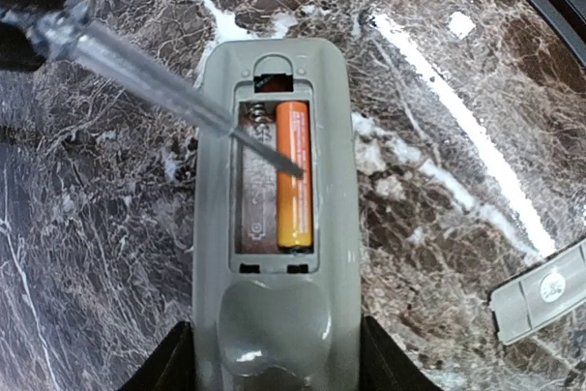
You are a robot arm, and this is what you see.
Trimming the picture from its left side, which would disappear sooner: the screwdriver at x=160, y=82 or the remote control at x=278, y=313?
the screwdriver
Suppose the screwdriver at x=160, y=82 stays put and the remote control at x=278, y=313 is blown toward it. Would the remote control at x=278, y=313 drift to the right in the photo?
no
